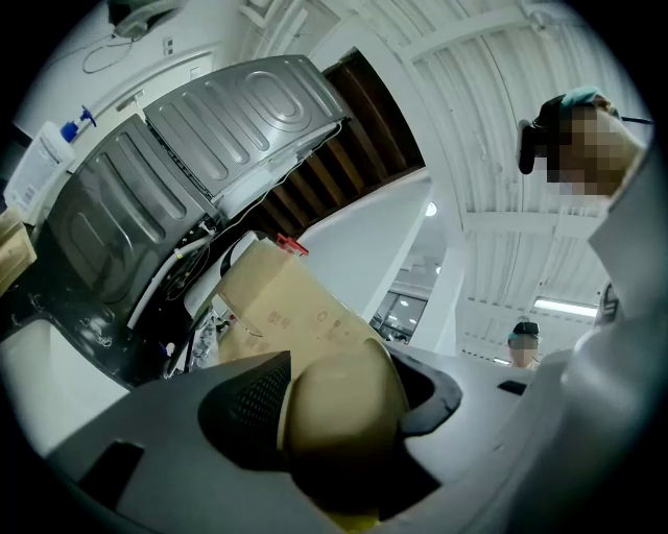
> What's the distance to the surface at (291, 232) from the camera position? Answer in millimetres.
2130 mm
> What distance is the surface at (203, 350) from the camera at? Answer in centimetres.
14.9 cm
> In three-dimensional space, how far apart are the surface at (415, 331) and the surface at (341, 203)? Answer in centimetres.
156.7 cm
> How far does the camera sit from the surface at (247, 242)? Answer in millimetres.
1107 mm
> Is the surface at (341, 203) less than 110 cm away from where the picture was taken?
no
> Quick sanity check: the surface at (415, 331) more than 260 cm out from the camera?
no
